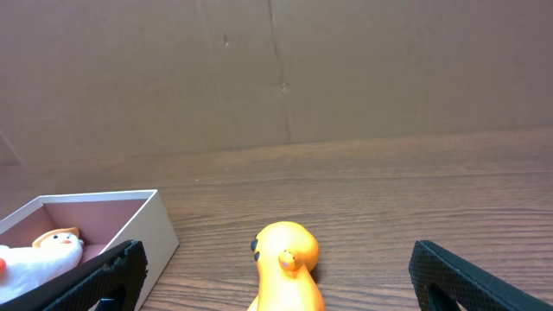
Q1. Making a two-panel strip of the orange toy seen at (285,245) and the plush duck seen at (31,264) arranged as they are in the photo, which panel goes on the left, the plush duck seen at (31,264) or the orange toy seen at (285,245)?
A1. the plush duck

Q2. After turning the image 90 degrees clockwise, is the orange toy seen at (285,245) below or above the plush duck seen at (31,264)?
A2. below

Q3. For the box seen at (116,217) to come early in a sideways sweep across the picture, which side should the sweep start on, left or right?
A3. left

